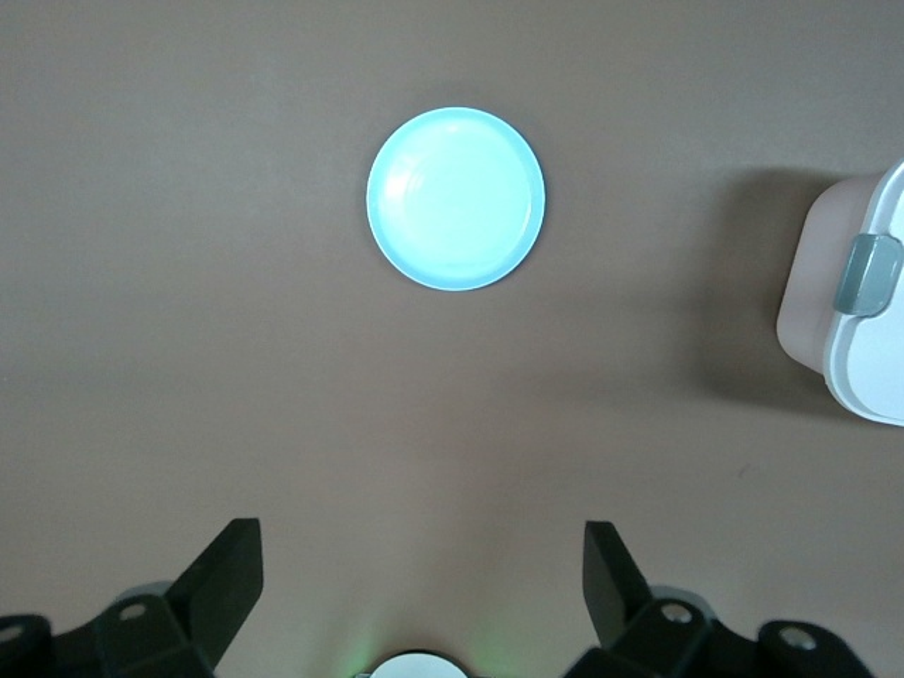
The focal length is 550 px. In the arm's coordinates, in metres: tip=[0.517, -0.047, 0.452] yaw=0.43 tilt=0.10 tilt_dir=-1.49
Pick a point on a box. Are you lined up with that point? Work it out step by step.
Box: pixel (848, 304)
Going straight down, the gripper lands at: (460, 327)
Error right in the picture ≈ 0.320 m
Error up in the picture ≈ 0.036 m
Picture right, in the arm's axes = (cos(yaw), sin(yaw)) = (cos(0.43), sin(0.43)) = (0.909, 0.417)
Picture up, in the arm's axes = (-sin(yaw), cos(yaw)) = (-0.417, 0.909)
Move = error right × picture right + error up × picture up = 0.320 × (0.909, 0.417) + 0.036 × (-0.417, 0.909) = (0.276, 0.166) m
Goal = tip + move = (0.517, -0.047) + (0.276, 0.166) = (0.793, 0.119) m
Length of the move = √(0.276² + 0.166²) = 0.322 m
Lined up (within 0.02 m)? 0.322 ≥ 0.02, so no
